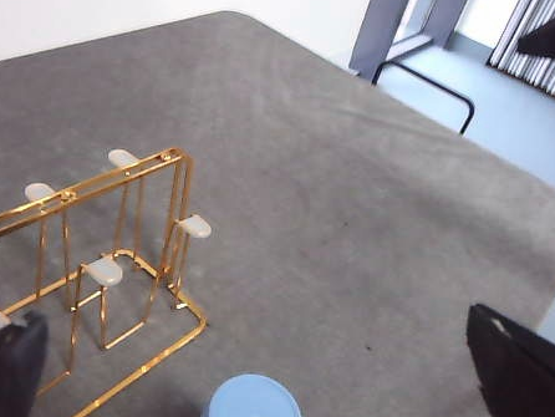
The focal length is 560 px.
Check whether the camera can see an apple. nope
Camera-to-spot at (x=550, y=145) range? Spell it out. two hundred eighty-six centimetres
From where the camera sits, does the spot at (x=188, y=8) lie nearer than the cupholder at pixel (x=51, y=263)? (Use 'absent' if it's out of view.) nope
